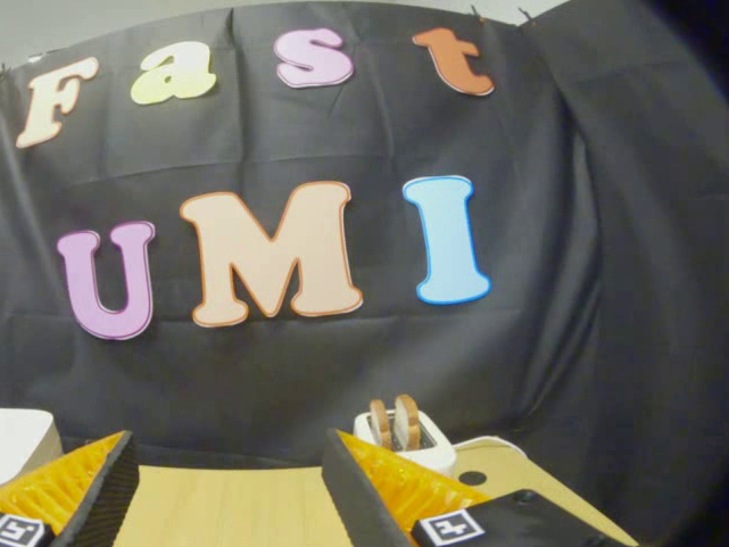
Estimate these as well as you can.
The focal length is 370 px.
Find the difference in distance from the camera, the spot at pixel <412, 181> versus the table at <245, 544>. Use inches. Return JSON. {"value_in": 17}
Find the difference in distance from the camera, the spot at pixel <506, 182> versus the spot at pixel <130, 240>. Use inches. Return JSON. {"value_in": 8}
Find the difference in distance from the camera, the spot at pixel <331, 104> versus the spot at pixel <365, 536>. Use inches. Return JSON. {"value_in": 28}
